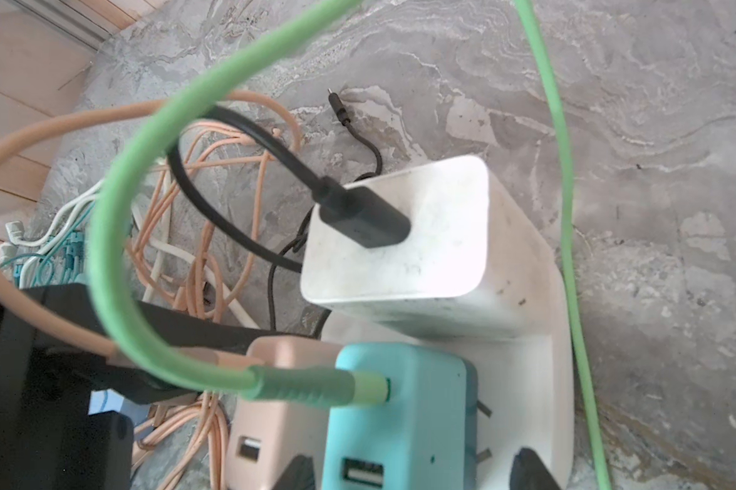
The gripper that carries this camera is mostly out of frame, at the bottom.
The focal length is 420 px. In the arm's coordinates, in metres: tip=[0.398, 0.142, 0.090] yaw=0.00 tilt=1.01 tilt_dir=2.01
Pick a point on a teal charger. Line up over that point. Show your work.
Teal charger: at (399, 470)
Where the gripper would land: (404, 474)
Offset right in the image ≈ -0.001 m
Offset up in the image ≈ 0.001 m
Image right, in the arm's axes = (cos(yaw), sin(yaw)) = (cos(0.00), sin(0.00)) = (1.000, 0.000)
Image up, in the arm's axes = (-sin(yaw), cos(yaw)) = (0.000, 1.000)
Move = offset right * image right + offset up * image up = -0.001 * (1.000, 0.000) + 0.001 * (0.000, 1.000) = (-0.001, 0.001) m
Goal = tip + move = (0.398, 0.142) + (-0.001, 0.001) = (0.397, 0.143) m
Length of the move = sqrt((-0.001)^2 + 0.001^2) = 0.001 m
Lined up before the move (within 0.02 m)? 0.001 < 0.02, so yes
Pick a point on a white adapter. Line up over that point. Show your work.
White adapter: at (461, 290)
Where the gripper would land: (404, 474)
Offset right in the image ≈ 0.023 m
Offset up in the image ≈ 0.034 m
Image right, in the arm's axes = (cos(yaw), sin(yaw)) = (cos(0.00), sin(0.00)) = (1.000, 0.000)
Image up, in the arm's axes = (-sin(yaw), cos(yaw)) = (0.000, 1.000)
Move = offset right * image right + offset up * image up = 0.023 * (1.000, 0.000) + 0.034 * (0.000, 1.000) = (0.023, 0.034) m
Goal = tip + move = (0.398, 0.142) + (0.023, 0.034) = (0.421, 0.176) m
Length of the move = sqrt(0.023^2 + 0.034^2) = 0.041 m
Lined up before the move (within 0.02 m)? 0.041 >= 0.02, so no
